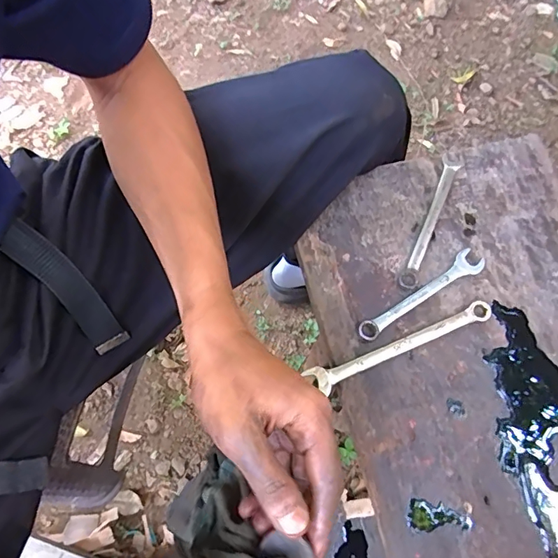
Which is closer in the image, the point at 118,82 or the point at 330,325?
the point at 118,82

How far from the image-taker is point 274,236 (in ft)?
1.417

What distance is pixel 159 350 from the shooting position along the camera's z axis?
2.753ft

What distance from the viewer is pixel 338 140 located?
378mm

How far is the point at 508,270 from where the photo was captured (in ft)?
1.455

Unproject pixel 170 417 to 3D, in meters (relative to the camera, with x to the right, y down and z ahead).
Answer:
(-0.190, 0.241, 0.806)

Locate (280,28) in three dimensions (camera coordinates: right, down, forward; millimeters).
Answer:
(3, -615, 1132)

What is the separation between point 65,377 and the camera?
1.426 ft

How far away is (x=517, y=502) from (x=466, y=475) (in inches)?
1.71

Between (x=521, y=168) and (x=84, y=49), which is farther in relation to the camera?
(x=521, y=168)

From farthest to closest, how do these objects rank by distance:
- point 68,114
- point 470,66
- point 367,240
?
point 470,66, point 68,114, point 367,240

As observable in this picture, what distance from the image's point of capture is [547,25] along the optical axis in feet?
3.833

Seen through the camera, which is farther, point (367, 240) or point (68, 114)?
point (68, 114)

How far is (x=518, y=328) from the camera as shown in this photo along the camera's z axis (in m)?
0.424

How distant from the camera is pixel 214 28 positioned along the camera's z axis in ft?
3.635

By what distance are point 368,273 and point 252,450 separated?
0.245 meters

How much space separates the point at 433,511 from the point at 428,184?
1.002 feet

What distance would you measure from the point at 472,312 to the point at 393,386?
0.102 meters

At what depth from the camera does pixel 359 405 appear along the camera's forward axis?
1.306 ft

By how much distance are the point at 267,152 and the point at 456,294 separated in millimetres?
219

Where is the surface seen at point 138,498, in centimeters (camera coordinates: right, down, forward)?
(-22.9, 35.7, 75.0)

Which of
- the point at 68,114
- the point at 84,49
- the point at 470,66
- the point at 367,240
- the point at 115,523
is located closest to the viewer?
the point at 84,49

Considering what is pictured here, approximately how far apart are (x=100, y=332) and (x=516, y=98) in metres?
1.082
